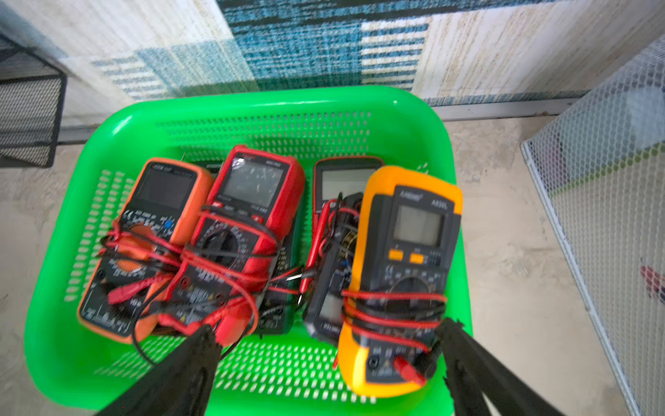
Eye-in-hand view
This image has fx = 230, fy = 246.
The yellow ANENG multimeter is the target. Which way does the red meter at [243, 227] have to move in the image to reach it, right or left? Right
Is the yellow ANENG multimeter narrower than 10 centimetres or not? Yes
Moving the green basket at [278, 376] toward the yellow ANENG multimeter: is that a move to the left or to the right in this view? Right
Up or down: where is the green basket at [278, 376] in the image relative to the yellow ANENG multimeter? Down
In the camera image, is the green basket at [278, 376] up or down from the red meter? Down
